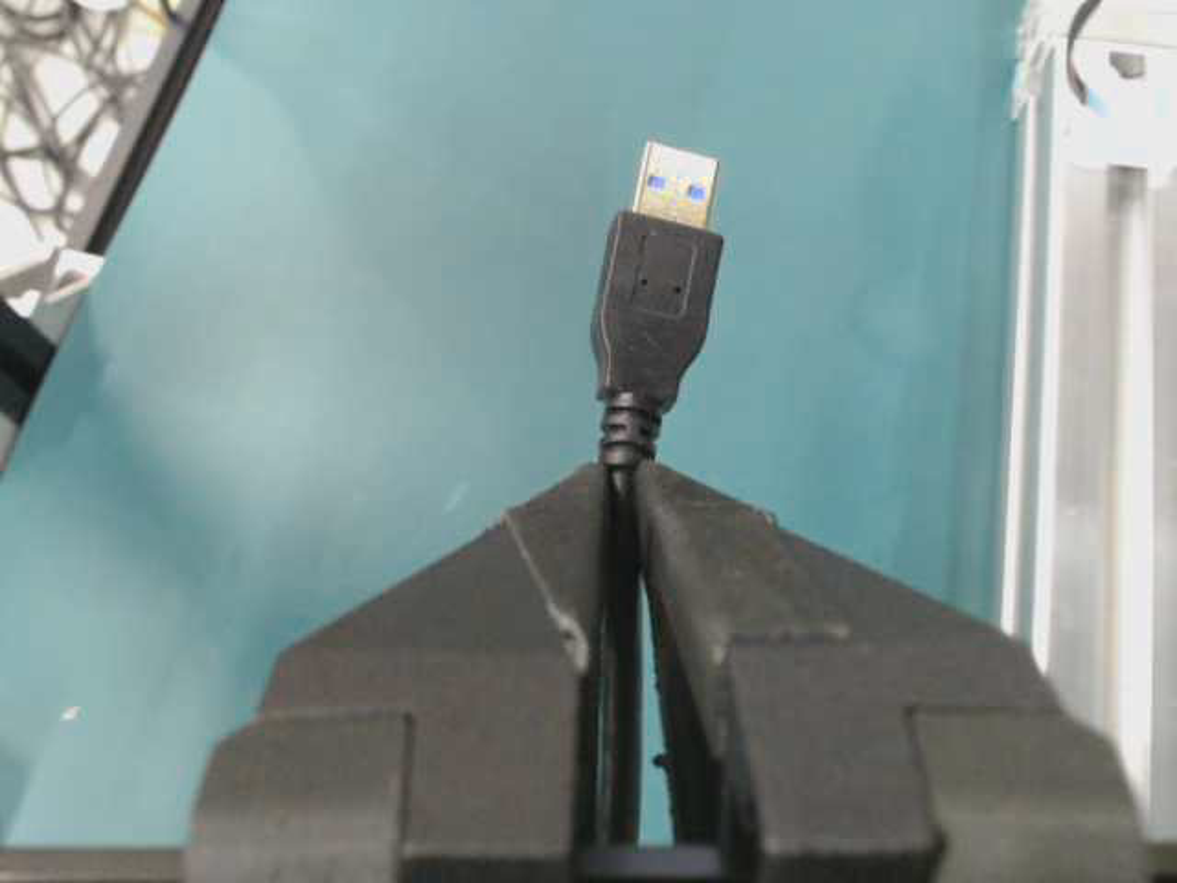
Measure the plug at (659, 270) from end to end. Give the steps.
Real size ~ 4.6 cm
Endpoints: (624, 465), (681, 150)
Size in pixels = sqrt((681 - 624)**2 + (465 - 150)**2) = 320 px
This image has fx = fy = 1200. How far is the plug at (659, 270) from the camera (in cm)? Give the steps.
Distance = focal length * real size / size in pixels = 1200 * 4.6 / 320 = 17.2 cm
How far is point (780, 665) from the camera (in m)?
0.079
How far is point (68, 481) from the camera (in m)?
0.256
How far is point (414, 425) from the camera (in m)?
0.255
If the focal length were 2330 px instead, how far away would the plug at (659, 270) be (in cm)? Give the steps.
Distance = focal length * real size / size in pixels = 2330 * 4.6 / 320 = 33.5 cm
